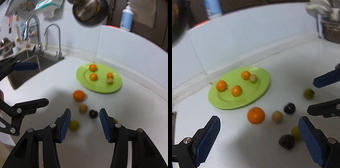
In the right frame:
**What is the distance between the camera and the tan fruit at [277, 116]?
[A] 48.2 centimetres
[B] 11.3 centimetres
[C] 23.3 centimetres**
C

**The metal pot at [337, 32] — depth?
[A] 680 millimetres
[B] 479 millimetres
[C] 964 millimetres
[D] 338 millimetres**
B

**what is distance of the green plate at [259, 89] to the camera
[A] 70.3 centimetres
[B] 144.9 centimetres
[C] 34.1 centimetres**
C

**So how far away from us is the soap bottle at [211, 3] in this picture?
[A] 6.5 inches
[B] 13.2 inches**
B

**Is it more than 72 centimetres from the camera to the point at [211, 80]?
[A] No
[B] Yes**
A

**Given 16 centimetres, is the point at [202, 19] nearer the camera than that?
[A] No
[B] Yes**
A

